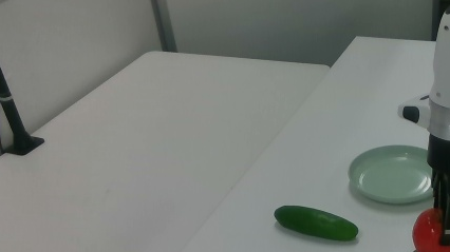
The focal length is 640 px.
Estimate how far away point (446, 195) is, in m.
0.935
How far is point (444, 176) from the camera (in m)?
0.944
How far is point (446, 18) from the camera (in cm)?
81.6
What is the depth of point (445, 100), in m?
0.854
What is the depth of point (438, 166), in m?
0.912
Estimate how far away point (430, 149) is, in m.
0.920
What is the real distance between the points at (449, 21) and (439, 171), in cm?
21.0
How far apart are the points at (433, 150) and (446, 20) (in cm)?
18.2
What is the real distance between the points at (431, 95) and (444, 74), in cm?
4.4
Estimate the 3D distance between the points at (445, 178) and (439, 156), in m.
0.046
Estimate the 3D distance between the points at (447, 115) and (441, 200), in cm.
13.8
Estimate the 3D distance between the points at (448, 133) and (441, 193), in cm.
10.4
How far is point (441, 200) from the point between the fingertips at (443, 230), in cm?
8.2
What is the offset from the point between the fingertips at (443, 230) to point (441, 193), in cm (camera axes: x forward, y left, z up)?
-6.7, 1.6, 5.6
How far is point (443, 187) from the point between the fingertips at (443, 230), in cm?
9.4
